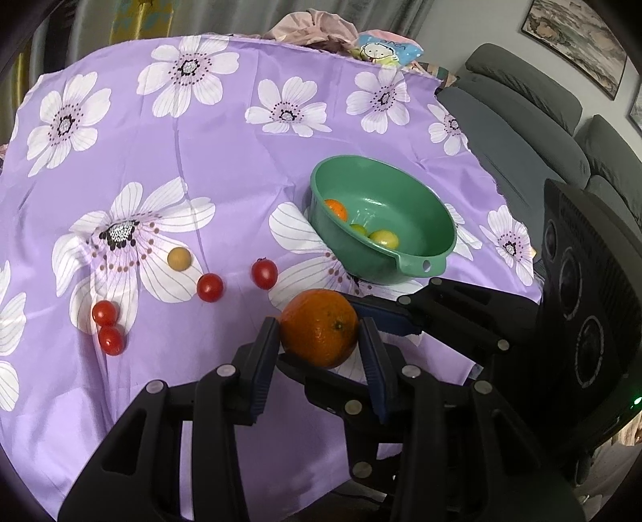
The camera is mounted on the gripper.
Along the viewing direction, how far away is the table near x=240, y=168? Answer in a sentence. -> From the viewpoint of this photo, the table near x=240, y=168 is 36.0 cm away.
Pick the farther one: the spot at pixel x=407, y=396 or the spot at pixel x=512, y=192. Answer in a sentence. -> Given the spot at pixel x=407, y=396 and the spot at pixel x=512, y=192, the farther one from the lens is the spot at pixel x=512, y=192.
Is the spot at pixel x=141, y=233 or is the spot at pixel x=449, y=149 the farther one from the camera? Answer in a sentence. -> Comparing how far the spot at pixel x=141, y=233 and the spot at pixel x=449, y=149 are from the camera, the farther is the spot at pixel x=449, y=149.
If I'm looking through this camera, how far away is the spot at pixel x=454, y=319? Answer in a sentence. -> The camera is separated from the spot at pixel x=454, y=319 by 11.2 cm.
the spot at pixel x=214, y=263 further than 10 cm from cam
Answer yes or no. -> Yes
